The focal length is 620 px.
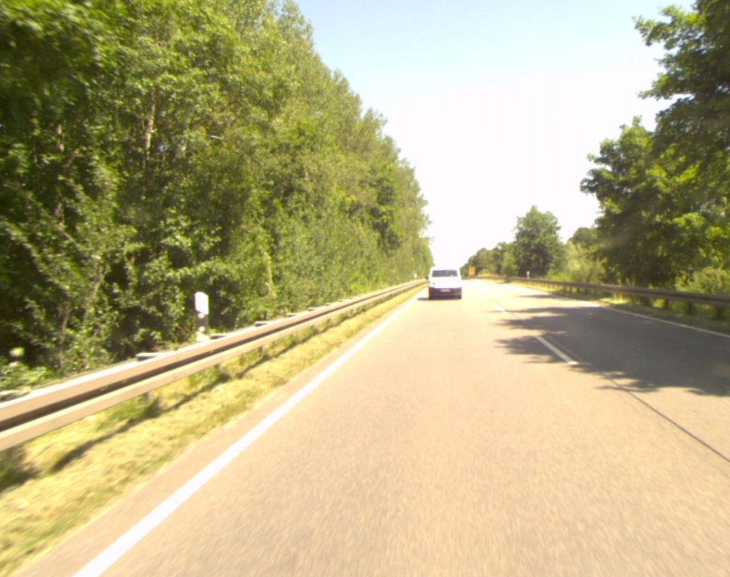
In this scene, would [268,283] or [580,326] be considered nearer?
[580,326]

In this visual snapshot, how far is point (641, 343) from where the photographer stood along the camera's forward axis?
39.8 ft

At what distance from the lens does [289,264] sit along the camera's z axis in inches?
866

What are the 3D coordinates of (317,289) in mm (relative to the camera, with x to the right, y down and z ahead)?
(-1536, 37, 22719)

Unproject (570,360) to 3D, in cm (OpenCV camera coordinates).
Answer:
(366, 126, 1054)

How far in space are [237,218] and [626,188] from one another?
2305 cm

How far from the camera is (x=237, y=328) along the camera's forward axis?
17.7 m

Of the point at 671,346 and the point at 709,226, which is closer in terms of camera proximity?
the point at 671,346

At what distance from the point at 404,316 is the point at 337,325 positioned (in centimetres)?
539

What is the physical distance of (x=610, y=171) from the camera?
30.5m

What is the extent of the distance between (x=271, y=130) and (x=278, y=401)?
400 inches

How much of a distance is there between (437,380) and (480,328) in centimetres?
781

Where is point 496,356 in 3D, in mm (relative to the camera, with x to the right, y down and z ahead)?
(2538, 1264, 11388)

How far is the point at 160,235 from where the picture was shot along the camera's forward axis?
13.8 meters

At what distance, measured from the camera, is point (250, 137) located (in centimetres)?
1785

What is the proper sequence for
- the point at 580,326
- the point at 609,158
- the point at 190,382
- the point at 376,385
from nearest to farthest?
1. the point at 190,382
2. the point at 376,385
3. the point at 580,326
4. the point at 609,158

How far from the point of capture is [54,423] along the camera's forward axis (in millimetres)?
4708

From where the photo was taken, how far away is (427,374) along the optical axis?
32.3 feet

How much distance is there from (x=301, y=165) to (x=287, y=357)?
41.7 ft

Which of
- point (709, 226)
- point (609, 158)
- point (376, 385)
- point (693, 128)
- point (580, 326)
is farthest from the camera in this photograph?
point (609, 158)

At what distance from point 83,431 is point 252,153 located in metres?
12.6

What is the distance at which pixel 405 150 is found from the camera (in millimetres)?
68471

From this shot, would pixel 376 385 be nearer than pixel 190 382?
No
